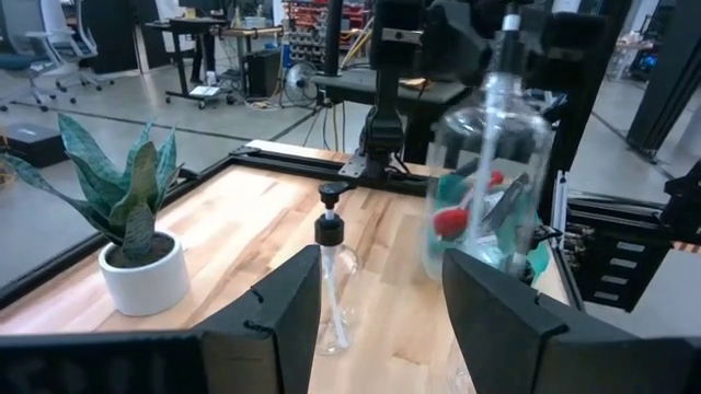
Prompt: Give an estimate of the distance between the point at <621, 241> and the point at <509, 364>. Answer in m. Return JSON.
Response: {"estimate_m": 0.884}

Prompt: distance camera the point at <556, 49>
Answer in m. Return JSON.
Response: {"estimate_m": 0.297}

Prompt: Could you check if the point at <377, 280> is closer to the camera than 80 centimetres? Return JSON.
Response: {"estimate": true}

